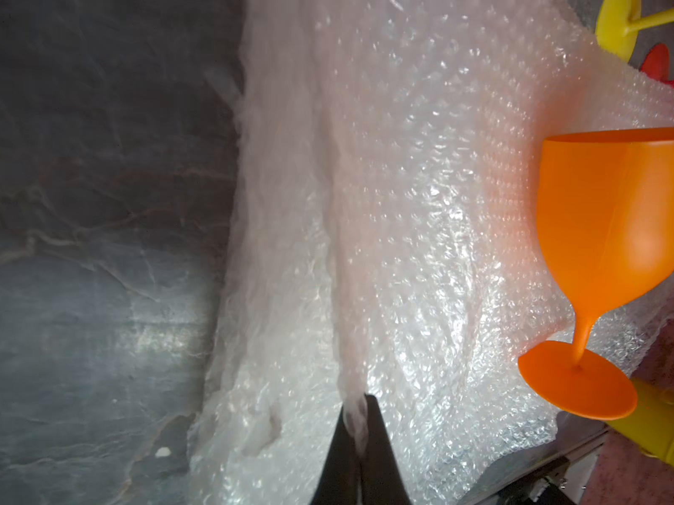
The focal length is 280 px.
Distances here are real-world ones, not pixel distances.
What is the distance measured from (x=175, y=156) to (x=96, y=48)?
3.8 cm

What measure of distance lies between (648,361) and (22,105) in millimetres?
884

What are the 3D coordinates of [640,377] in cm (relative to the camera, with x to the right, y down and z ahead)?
(62.1, 23.9, 53.2)

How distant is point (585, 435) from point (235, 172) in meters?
0.73

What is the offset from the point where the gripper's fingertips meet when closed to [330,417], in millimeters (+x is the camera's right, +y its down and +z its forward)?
(-11, 43, 77)

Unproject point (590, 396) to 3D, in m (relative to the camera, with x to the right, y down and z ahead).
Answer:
(0.169, 0.090, 0.176)

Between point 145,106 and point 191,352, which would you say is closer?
point 145,106

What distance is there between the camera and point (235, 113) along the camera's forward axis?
126 millimetres

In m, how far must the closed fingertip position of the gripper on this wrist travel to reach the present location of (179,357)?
0.10

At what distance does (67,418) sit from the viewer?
130 mm

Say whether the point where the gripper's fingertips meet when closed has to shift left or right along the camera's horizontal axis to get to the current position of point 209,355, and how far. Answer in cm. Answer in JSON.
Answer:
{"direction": "left", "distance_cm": 7.1}

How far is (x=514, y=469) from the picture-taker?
386 mm

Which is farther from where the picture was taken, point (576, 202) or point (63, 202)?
point (576, 202)

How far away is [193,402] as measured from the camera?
5.98 inches

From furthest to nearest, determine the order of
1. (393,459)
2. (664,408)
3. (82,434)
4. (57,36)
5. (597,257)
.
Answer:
1. (664,408)
2. (597,257)
3. (82,434)
4. (57,36)
5. (393,459)

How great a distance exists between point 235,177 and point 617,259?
21.0cm

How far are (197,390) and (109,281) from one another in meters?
0.07

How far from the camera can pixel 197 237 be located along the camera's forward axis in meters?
0.13

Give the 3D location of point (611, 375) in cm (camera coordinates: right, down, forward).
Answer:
(19.3, 8.1, 18.5)

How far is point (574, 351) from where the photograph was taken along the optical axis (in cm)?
19.0

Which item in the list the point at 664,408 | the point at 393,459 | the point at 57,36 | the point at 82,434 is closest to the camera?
the point at 393,459

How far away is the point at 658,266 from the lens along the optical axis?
14.8 cm

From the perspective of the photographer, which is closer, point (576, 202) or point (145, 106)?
point (145, 106)

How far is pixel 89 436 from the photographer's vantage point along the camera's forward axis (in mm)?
136

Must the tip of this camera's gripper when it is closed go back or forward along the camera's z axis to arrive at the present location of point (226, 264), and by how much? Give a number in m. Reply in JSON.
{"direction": "forward", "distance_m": 0.046}

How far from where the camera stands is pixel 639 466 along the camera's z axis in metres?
0.53

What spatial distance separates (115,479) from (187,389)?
0.163 ft
